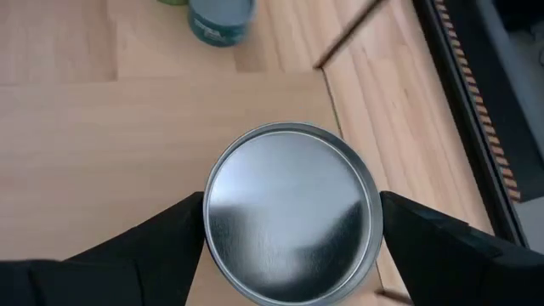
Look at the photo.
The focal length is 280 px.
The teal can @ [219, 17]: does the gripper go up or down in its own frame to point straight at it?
up

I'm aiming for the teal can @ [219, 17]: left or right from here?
left

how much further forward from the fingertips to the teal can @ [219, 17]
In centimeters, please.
19.6

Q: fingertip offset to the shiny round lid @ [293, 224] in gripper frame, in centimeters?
0.2 to the left / 0.2 down / 1.2 back

